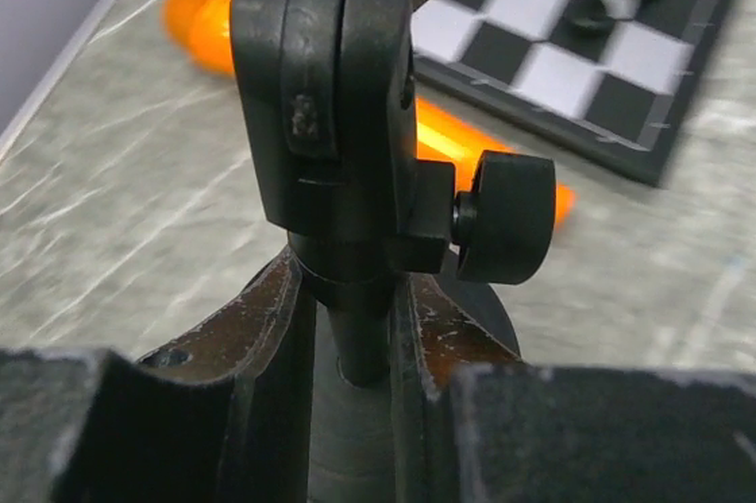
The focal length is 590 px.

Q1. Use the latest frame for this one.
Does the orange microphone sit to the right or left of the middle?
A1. Left

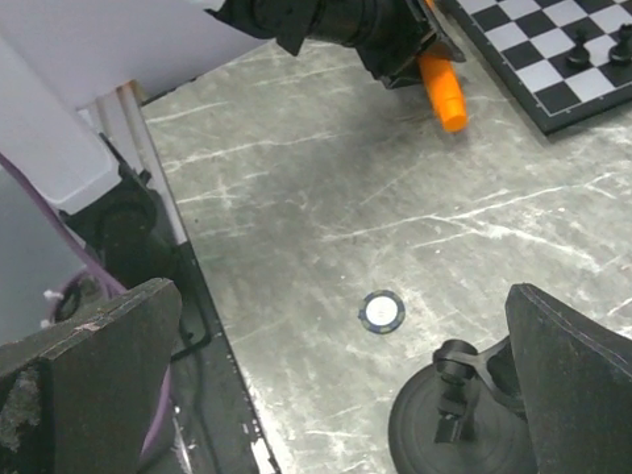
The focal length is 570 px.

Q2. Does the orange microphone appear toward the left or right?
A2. Right

